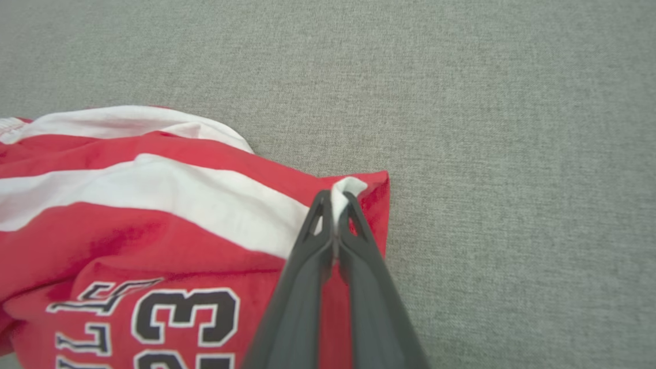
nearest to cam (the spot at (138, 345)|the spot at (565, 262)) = The spot at (138, 345).
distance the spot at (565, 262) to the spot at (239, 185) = 14 centimeters.
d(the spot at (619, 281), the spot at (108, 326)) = 19 centimeters.
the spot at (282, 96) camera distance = 17 centimeters.
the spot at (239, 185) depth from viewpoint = 11 centimeters.
